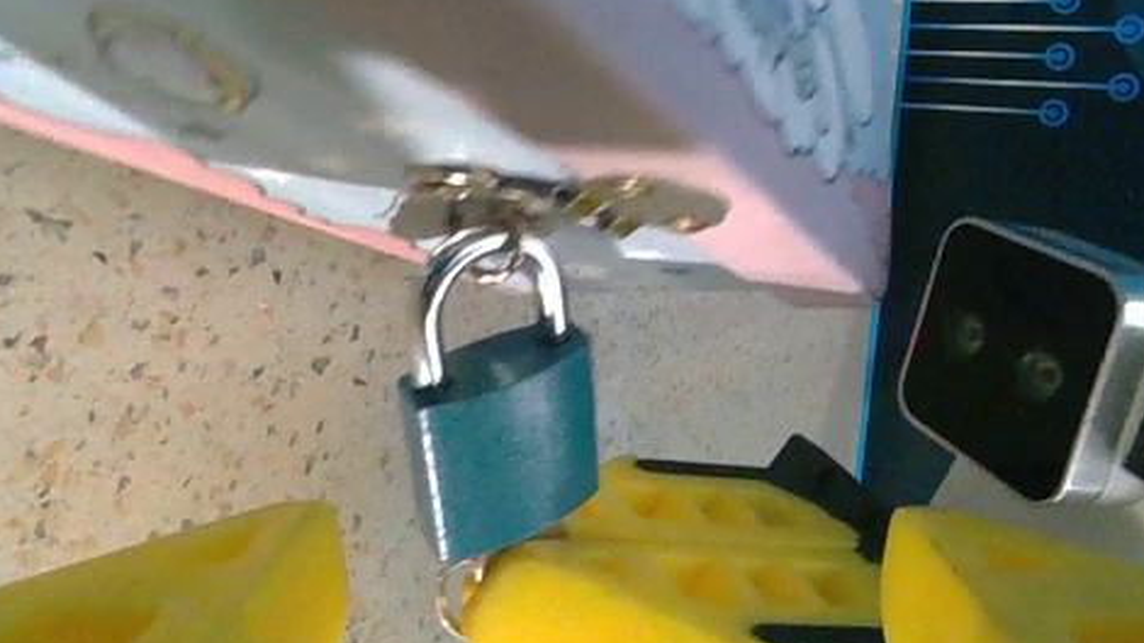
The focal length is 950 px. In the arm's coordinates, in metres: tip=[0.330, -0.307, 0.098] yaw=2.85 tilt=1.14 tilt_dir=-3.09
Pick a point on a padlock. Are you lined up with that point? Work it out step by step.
Padlock: at (497, 407)
Where the gripper would land if it went straight down: (63, 407)
Error right in the picture ≈ 0.014 m
Error up in the picture ≈ 0.007 m
Picture right, in the arm's axes = (cos(yaw), sin(yaw)) = (cos(2.85), sin(2.85)) = (-0.958, 0.287)
Picture up, in the arm's axes = (-sin(yaw), cos(yaw)) = (-0.287, -0.958)
Move = error right × picture right + error up × picture up = 0.014 × (-0.958, 0.287) + 0.007 × (-0.287, -0.958) = (-0.015, -0.003) m
Goal = tip + move = (0.330, -0.307) + (-0.015, -0.003) = (0.315, -0.310) m
Distance to move = √((-0.015)² + (-0.003)²) = 0.015 m
Lined up (within 0.02 m)? 0.015 < 0.02, so yes
